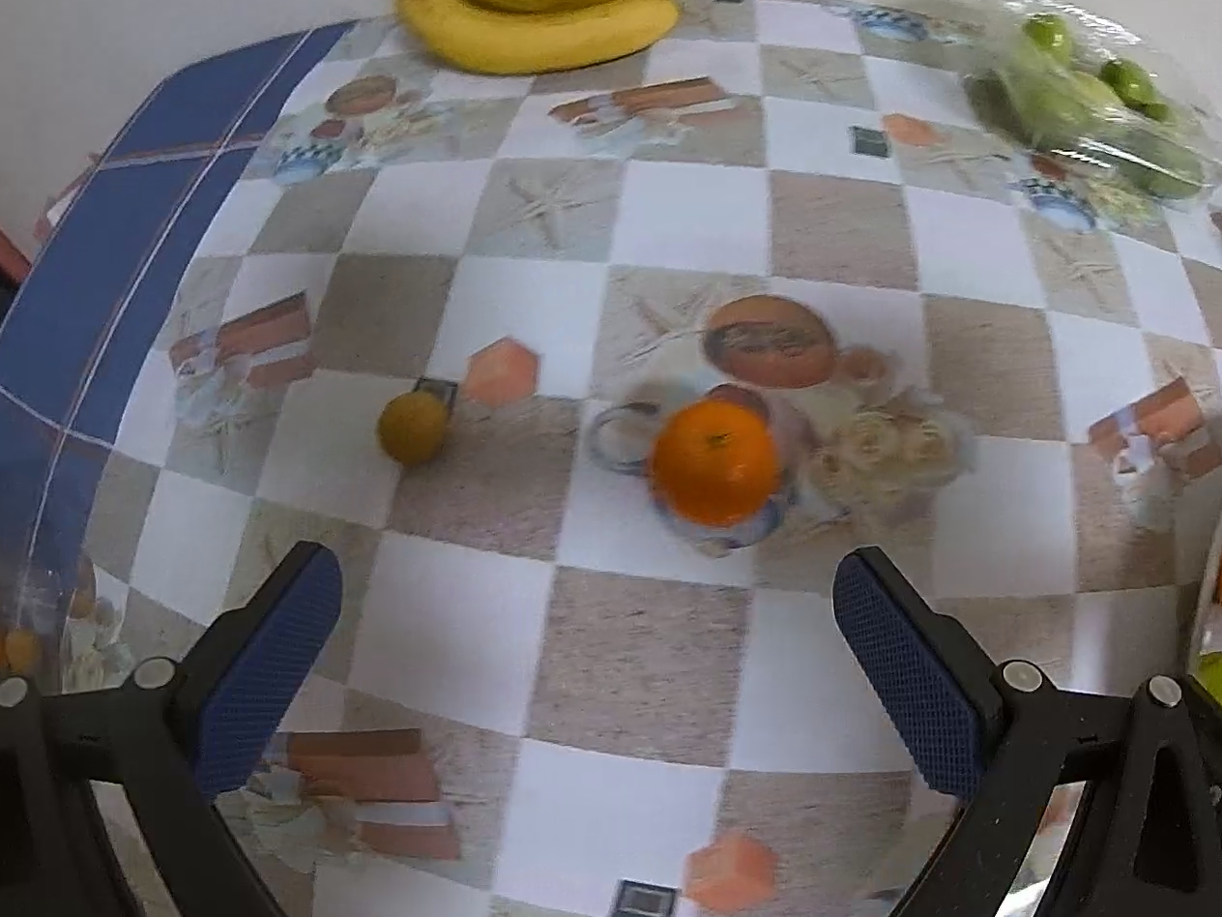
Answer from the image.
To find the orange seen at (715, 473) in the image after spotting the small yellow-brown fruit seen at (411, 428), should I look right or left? Right.
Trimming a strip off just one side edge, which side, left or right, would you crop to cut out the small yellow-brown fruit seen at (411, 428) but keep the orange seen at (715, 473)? Left.
